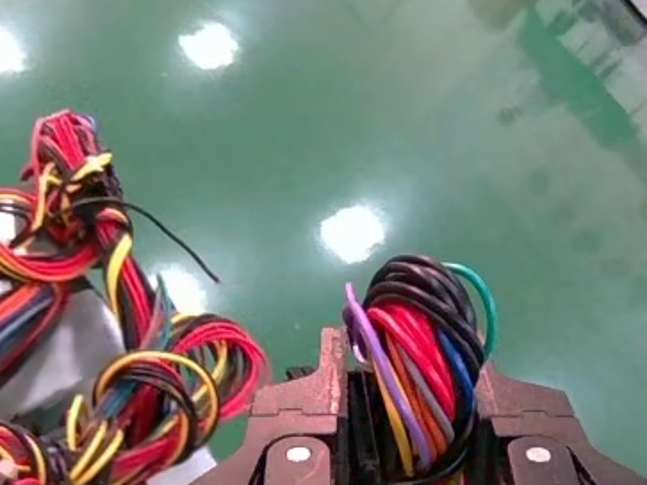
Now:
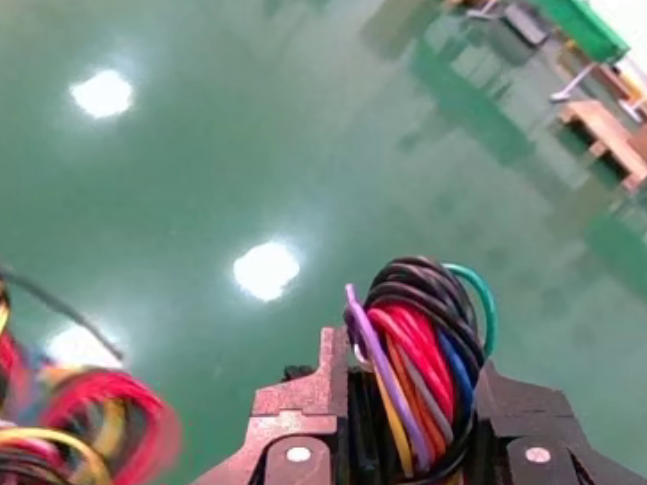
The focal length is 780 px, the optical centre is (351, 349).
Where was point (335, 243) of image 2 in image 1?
[423, 212]
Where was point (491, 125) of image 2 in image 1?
[594, 104]
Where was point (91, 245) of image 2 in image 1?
[188, 194]
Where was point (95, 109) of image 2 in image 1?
[201, 62]
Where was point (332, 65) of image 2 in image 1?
[438, 32]
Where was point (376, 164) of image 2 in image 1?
[472, 136]
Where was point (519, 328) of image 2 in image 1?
[602, 316]
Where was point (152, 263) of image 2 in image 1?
[244, 216]
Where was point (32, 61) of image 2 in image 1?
[148, 12]
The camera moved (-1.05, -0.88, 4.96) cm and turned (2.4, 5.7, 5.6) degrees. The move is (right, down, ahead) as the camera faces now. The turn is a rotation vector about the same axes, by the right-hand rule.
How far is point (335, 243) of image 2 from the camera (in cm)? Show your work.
In image 1: (423, 212)
Lens distortion: small
With the camera's turn undone = (423, 212) rotated by (-2.4, -5.7, -5.6) degrees = (333, 243)
Disparity in x = 333 - 335 = -2 px, too small to triangulate
Depth ≈ 269.5 cm
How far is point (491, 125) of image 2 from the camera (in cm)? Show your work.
In image 1: (594, 104)
Lens distortion: small
With the camera's turn undone = (594, 104) rotated by (-2.4, -5.7, -5.6) degrees = (486, 127)
Disparity in x = 486 - 491 = -5 px, too small to triangulate
Depth ≈ 460.7 cm
